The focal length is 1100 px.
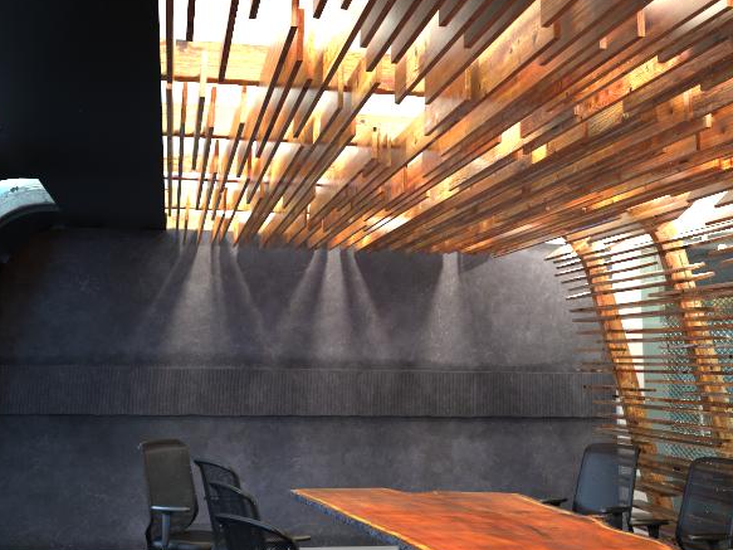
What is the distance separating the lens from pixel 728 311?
1008cm

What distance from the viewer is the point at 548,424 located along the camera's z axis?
1181 cm

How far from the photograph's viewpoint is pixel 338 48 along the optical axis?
3.99m

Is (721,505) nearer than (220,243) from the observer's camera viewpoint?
Yes

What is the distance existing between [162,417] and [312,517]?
69.1 inches

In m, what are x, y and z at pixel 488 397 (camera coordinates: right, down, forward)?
(1.26, 1.23, 11.70)

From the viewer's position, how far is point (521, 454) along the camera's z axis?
38.5ft

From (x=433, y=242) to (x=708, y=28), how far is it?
6.89m

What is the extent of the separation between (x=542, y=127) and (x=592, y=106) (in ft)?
1.67

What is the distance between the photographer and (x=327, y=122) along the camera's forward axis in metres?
5.26

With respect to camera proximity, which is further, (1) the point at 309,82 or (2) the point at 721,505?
(2) the point at 721,505

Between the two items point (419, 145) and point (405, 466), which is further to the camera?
point (405, 466)

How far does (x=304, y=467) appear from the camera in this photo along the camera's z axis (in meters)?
11.4

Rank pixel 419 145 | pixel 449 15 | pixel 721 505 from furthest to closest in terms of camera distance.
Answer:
pixel 721 505 → pixel 419 145 → pixel 449 15

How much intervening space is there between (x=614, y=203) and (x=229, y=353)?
492 cm

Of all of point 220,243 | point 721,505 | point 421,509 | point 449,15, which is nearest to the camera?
point 449,15

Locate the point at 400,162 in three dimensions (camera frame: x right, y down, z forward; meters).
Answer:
(0.20, -0.64, 6.36)

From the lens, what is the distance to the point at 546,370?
1186 centimetres

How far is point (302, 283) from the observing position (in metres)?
11.5

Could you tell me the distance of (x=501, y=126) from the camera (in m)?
5.31

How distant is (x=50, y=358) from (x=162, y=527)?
3347 mm

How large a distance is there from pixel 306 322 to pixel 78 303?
7.34ft

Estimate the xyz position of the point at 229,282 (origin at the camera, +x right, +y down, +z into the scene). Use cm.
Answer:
(-138, 6, 1136)
